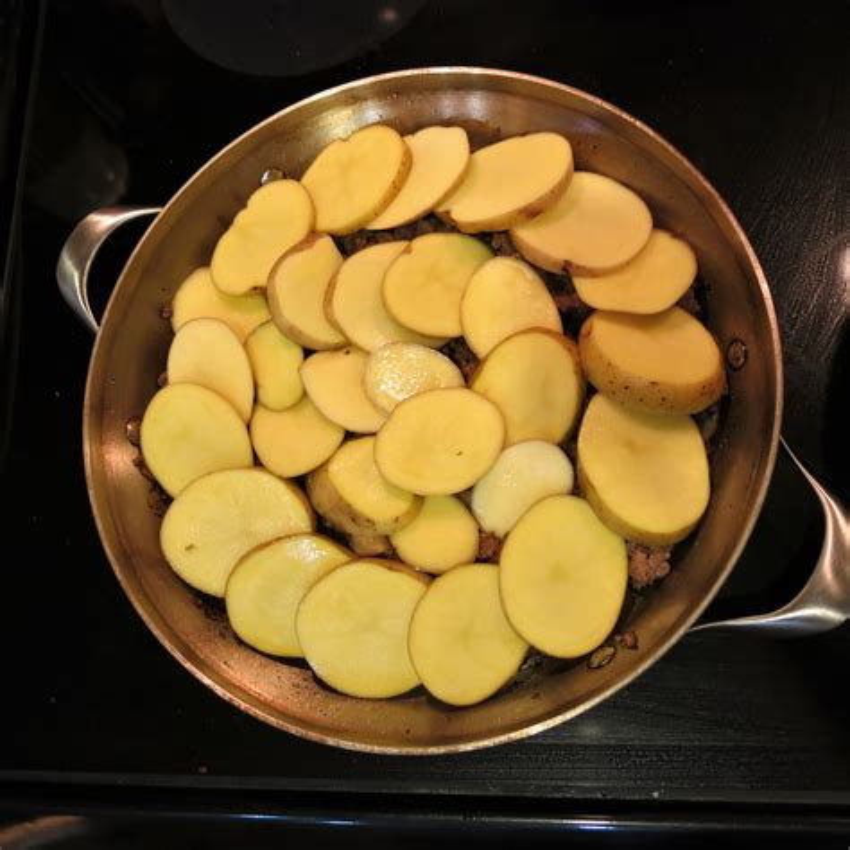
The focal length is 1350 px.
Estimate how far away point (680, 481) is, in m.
0.557
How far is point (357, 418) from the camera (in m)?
0.593
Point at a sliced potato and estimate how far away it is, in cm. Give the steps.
Pixel: (563, 578)
Edges: (558, 495), (567, 657)
Apparent size = sqrt((567 - 558)^2 + (657 - 495)^2) = 162 px
Physical size ≈ 6.6 cm
Distance from the camera = focal length * physical size / apparent size = 1350 * 6.6 / 162 = 55.0 cm
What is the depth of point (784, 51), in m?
0.669
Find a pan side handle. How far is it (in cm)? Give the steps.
Pixel: (86, 255)
Edges: (67, 302), (113, 207)
Apparent size = sqrt((113 - 67)^2 + (302 - 207)^2) = 106 px
Physical size ≈ 5.2 cm
Distance from the camera = focal length * physical size / apparent size = 1350 * 5.2 / 106 = 66.2 cm
